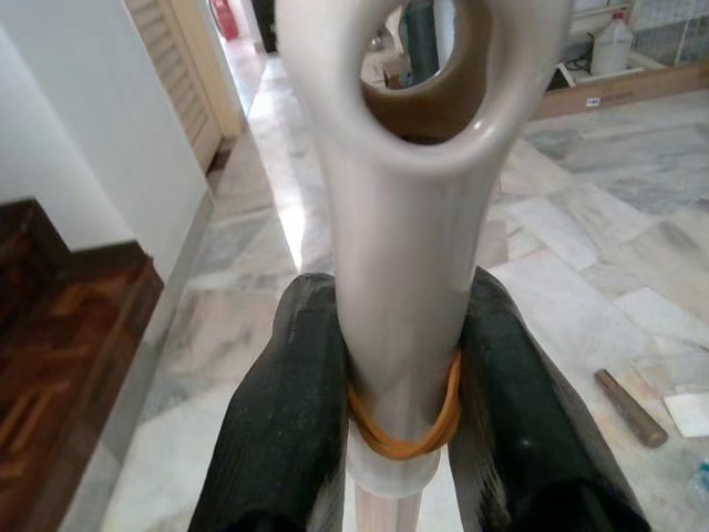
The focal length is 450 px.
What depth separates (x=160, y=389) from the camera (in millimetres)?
1124

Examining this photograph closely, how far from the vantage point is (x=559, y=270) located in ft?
3.812

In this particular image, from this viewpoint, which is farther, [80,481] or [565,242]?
[565,242]

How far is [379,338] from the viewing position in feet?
0.220

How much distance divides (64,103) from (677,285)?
1.472 m

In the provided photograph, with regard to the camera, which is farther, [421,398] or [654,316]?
[654,316]

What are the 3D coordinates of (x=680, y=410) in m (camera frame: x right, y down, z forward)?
(0.595, 0.270, 0.831)

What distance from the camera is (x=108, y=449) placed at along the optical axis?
948 mm

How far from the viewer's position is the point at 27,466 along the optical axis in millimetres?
810

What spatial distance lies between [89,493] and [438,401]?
41.48 inches

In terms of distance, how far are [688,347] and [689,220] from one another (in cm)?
46.3

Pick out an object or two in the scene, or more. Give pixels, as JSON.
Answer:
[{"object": "broom handle", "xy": [404, 200]}]

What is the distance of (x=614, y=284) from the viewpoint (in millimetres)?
1091

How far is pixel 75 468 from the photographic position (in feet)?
2.834

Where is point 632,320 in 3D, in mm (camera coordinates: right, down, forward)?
(609, 126, 1000)

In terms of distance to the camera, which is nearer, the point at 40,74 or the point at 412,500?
the point at 412,500

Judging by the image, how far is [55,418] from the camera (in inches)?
34.31
